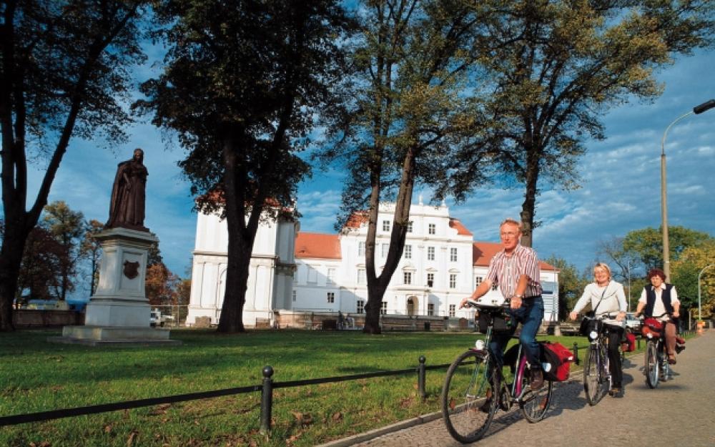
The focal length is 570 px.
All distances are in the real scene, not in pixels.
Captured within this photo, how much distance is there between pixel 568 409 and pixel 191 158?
775 inches

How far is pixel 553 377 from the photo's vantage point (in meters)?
6.24

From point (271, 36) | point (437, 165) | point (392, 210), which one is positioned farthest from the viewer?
point (392, 210)

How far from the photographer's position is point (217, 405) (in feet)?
20.7

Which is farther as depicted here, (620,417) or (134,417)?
(620,417)

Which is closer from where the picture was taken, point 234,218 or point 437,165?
point 234,218

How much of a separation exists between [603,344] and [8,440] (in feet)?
23.8

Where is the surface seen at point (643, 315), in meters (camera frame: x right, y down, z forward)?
(5.17, 1.67, 10.26)

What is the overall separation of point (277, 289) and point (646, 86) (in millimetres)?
46373

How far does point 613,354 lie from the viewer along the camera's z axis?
26.7 feet

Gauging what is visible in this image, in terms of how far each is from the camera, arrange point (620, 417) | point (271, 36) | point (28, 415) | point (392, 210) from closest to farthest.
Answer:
point (28, 415) → point (620, 417) → point (271, 36) → point (392, 210)

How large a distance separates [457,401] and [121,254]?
37.7 ft

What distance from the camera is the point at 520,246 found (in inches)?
249

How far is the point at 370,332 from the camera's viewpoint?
2456 cm

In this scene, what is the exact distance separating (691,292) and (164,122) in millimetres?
66288

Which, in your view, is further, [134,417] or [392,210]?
[392,210]

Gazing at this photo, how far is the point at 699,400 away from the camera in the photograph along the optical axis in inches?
330

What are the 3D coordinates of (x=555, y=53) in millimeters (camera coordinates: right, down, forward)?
(8046, -6896, 23078)

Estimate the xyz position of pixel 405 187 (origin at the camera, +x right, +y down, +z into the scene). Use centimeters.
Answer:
(205, -157, 2441)

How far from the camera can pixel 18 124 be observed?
19047 mm

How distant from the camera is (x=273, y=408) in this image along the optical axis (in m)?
6.34

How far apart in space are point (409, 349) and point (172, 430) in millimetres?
10591

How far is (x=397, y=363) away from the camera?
1077 cm
